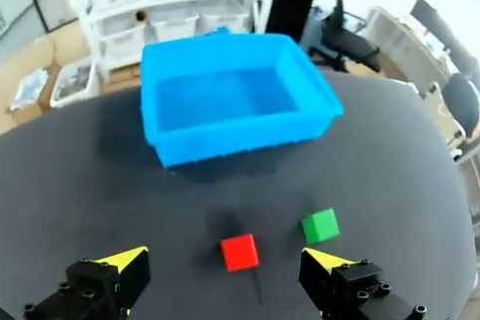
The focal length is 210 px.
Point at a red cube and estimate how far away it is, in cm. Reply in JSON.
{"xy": [240, 251], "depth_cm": 18.8}
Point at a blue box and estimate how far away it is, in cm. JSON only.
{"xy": [236, 135], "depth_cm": 21.7}
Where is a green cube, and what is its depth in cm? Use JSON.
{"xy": [320, 225], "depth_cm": 20.5}
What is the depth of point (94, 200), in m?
0.218
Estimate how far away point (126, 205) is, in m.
0.222
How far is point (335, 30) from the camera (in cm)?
98.2
